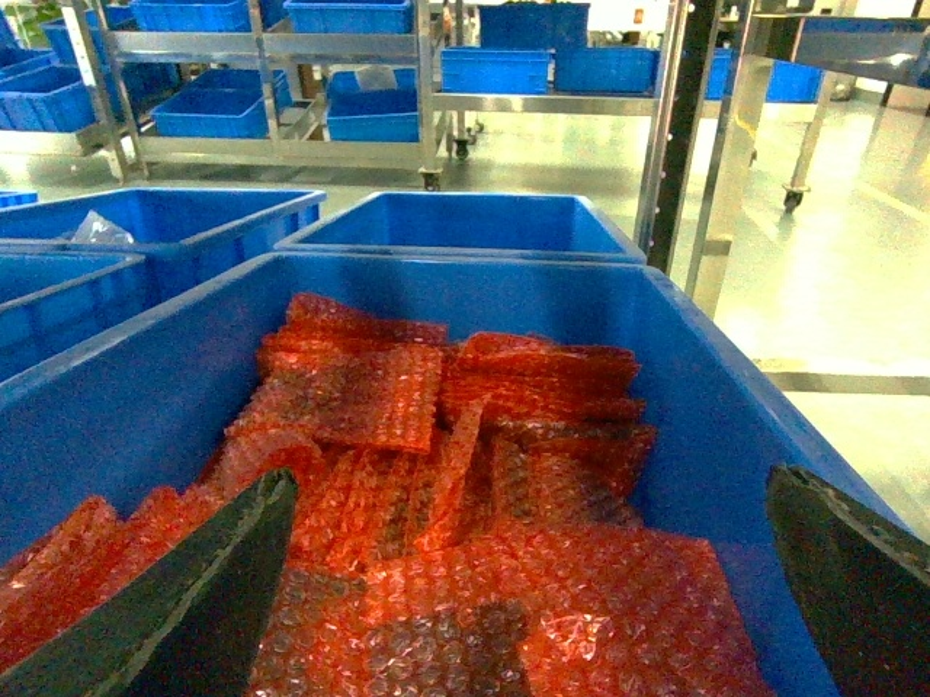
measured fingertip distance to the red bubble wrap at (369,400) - 31 centimeters
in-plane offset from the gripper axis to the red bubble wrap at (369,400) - left 8 centimeters / down 15 centimeters
